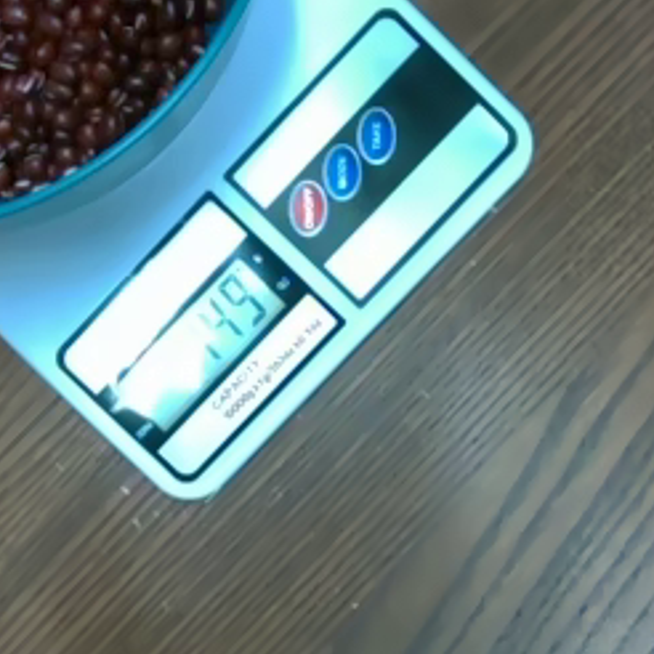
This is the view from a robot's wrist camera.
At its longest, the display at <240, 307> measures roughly 53 mm.
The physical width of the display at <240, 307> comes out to 20 mm.
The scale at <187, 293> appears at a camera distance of 255 mm.
